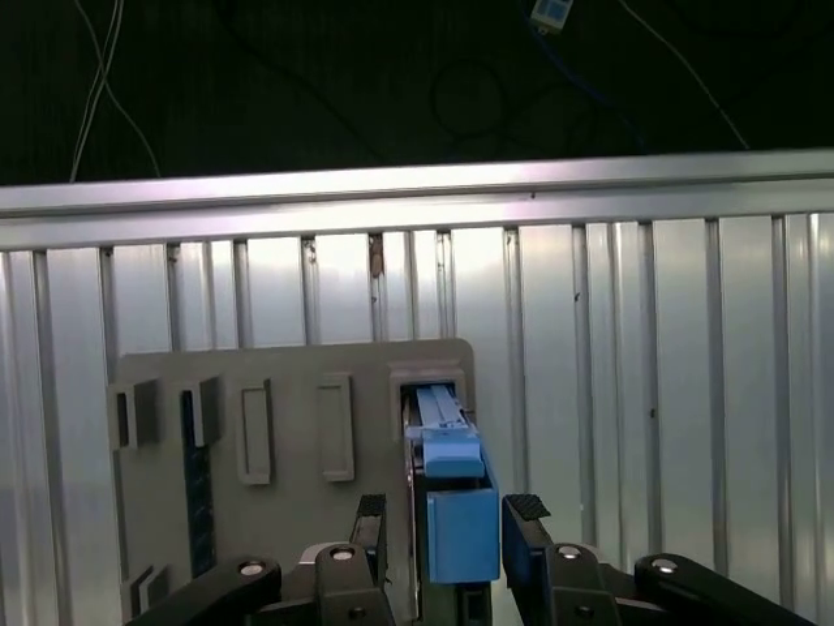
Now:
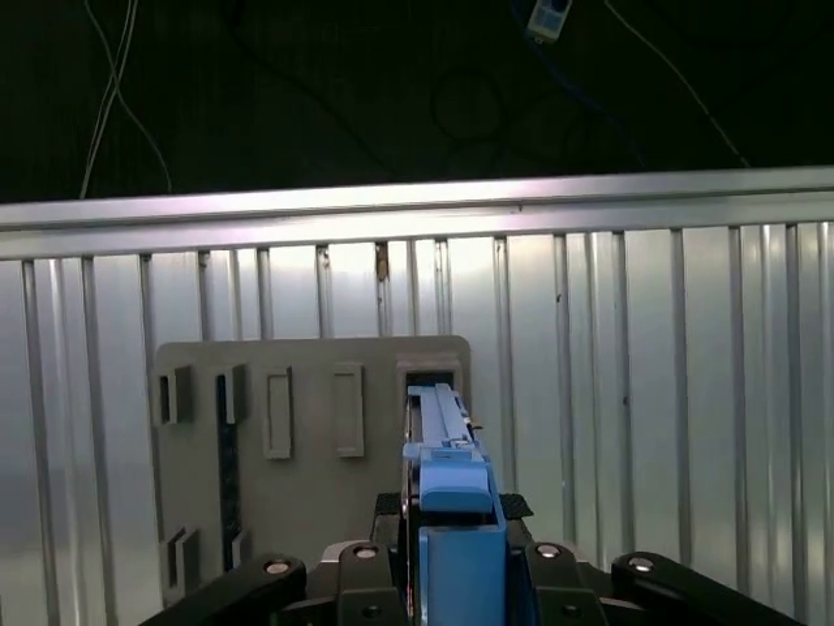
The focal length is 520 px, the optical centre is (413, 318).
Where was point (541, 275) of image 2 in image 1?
[557, 271]
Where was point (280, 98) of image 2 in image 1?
[274, 91]
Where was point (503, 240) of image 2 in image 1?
[514, 231]
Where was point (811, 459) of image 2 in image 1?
out of view
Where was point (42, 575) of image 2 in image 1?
out of view
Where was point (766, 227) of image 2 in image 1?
[815, 216]
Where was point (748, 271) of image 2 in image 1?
[793, 264]
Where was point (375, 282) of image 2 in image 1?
[369, 279]
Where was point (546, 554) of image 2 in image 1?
on the gripper
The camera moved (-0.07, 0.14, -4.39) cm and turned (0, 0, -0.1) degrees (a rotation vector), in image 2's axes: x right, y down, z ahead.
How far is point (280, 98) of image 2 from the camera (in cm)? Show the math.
Match in image 1: (274, 91)
Lens distortion: small
With the camera's turn undone = (274, 91) rotated by (0, 0, 0.1) degrees = (274, 91)
Parallax in y = 91 - 98 = -7 px, too small to triangulate
Depth by eye ≈ 117.3 cm
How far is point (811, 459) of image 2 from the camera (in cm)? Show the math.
Match in image 1: out of view, so can't triangulate
Depth by eye ≈ 35.2 cm
